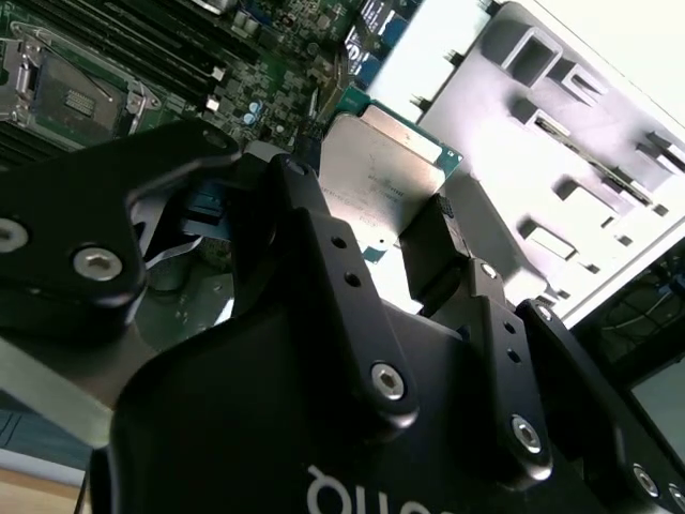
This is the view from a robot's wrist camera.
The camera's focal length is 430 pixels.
In camera coordinates, point x=204, y=149 has a depth of 10 cm.
Of point x=180, y=62 and point x=529, y=142, the camera is farther from point x=529, y=142.
The depth at point x=28, y=102 is 31 cm.
Measured from the camera, the closer of point x=550, y=498 and point x=323, y=190 is point x=550, y=498.
Point x=386, y=478 lies at roughly 6 cm from the camera.
The distance separating point x=28, y=102 and point x=323, y=190 is roughly 29 cm.
